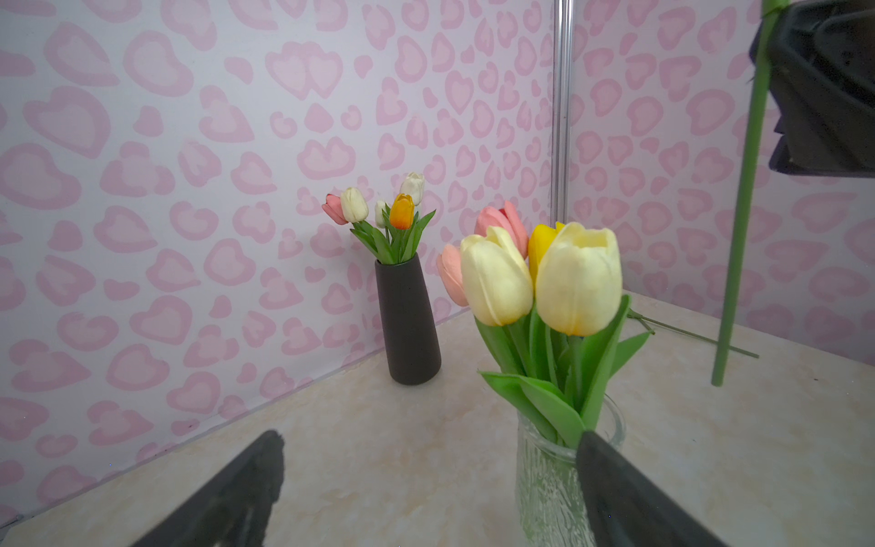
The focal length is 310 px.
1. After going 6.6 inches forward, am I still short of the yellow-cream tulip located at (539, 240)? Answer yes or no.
No
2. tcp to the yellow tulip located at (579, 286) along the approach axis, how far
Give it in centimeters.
~4 centimeters
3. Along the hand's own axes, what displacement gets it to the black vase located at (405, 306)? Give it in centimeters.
Left by 3 centimeters; down by 18 centimeters; forward by 35 centimeters
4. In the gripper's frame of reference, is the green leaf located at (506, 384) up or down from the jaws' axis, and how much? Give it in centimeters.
Down by 3 centimeters
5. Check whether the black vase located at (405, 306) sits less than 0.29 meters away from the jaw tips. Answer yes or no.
No
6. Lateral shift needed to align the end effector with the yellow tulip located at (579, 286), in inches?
Right by 2 inches
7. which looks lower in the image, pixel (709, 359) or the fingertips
The fingertips
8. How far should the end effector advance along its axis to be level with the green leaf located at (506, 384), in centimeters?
~6 centimeters
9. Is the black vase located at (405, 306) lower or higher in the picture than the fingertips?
Higher
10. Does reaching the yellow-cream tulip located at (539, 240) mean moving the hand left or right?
Right
